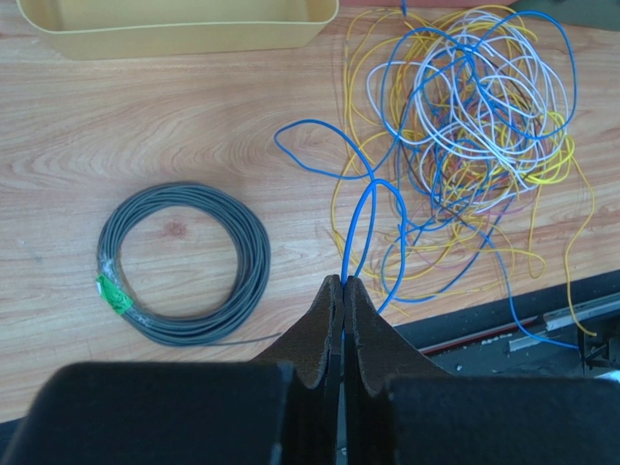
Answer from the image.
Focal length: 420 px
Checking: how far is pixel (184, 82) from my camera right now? about 31.4 centimetres
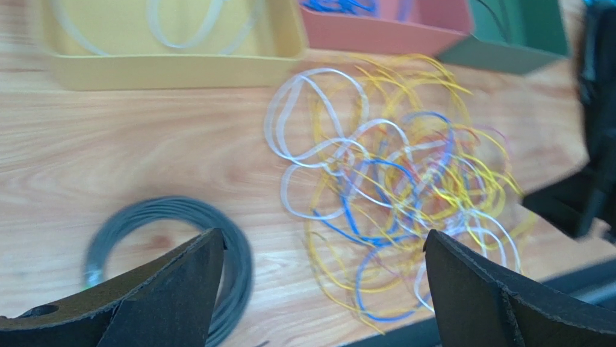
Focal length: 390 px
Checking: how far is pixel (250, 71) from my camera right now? about 32.5 centimetres
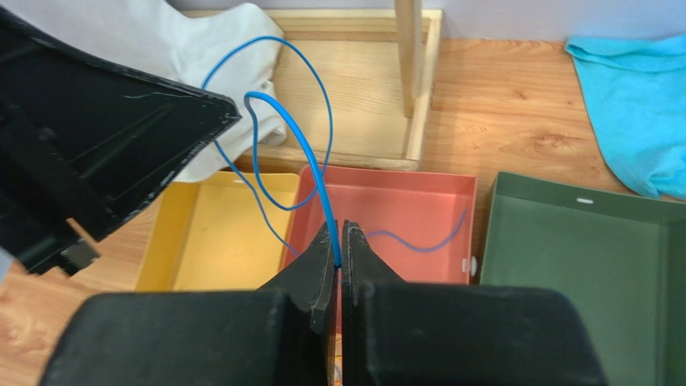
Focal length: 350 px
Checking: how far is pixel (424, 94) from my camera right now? about 41.6 centimetres
